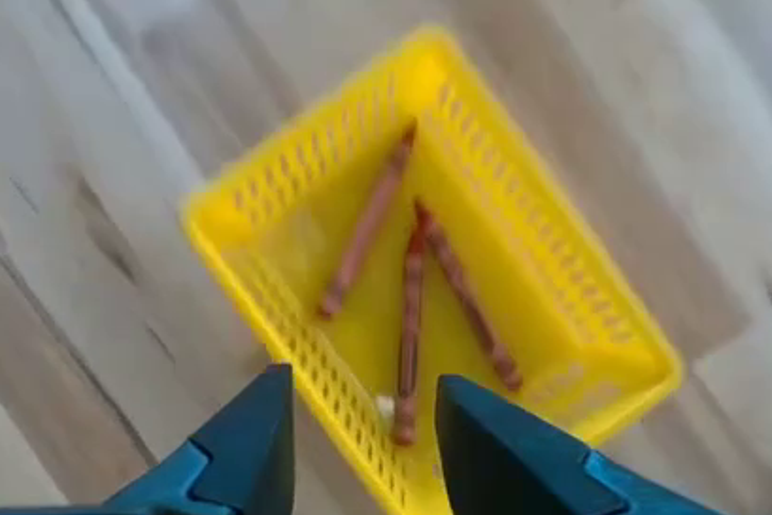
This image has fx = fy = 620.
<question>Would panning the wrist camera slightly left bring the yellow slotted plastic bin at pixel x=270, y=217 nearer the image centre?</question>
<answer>yes</answer>
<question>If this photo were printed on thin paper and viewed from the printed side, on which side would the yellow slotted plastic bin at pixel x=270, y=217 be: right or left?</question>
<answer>left</answer>
